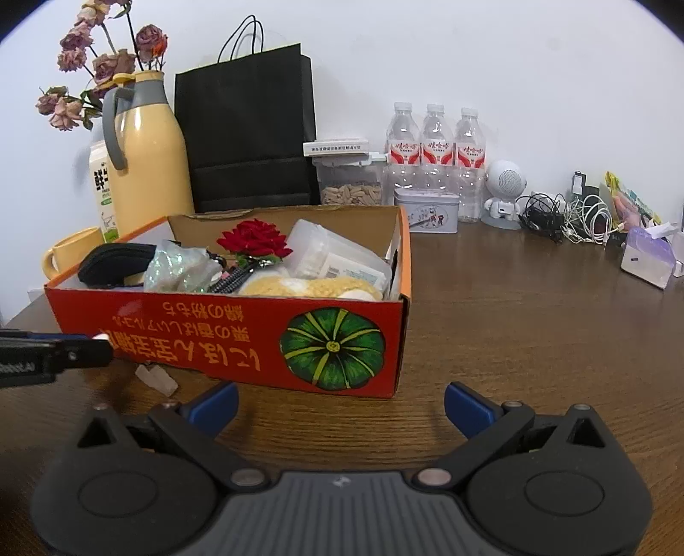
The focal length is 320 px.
Input: Can you tell if pixel x=207, y=337 is closer to the camera than pixel x=406, y=96?
Output: yes
Input: Say the depth of pixel x=135, y=218. A rough figure will do. Write numbers in words.
Output: three hundred eighty-five millimetres
Input: what is distance of pixel x=188, y=235 to the camera
A rough figure will do. Write numbers in words.
Output: four hundred two millimetres
Input: What's the distance to pixel x=362, y=453 from the camera position? A rough figure will do. Write numbers in words.
Output: one hundred fifty-eight millimetres
Input: What's the camera's distance to pixel x=443, y=165? A rough figure will do. Write numbers in words.
Output: five hundred fourteen millimetres
Input: How far from the camera would you say pixel x=413, y=79 is? A rough figure will do. Write numbers in words.
Output: four hundred eighty-one millimetres
